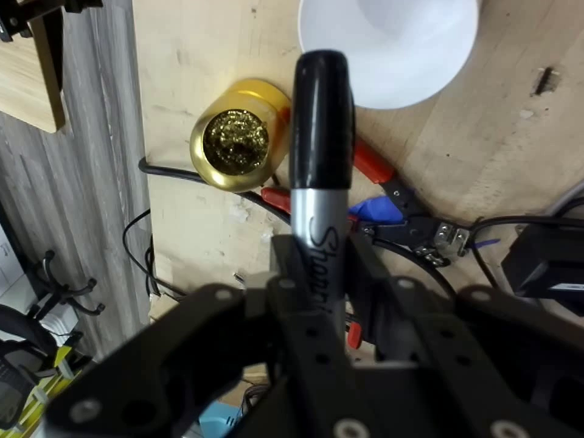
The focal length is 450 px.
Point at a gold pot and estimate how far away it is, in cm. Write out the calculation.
Pixel: (239, 139)
Endpoints: (209, 183), (276, 87)
Size in the image = √((276 - 209)² + (183 - 87)²) = 117 px
Real size ≈ 8.5 cm
Distance = focal length × real size / size in the image = 450 × 8.5 / 117 = 32.7 cm
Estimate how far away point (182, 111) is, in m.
0.39
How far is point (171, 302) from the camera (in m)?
0.63
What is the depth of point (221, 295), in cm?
11.8
